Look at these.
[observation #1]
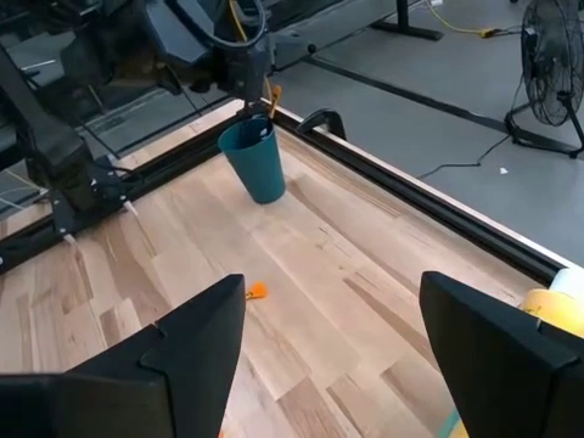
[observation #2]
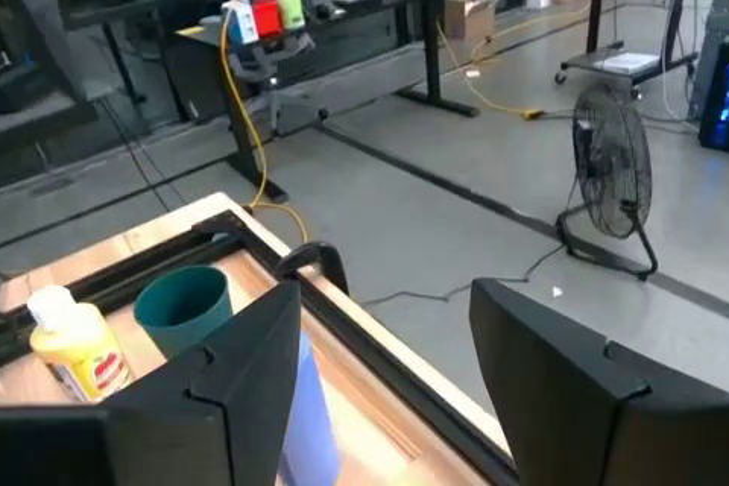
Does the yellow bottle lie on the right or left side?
left
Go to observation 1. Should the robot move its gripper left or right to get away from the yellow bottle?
left
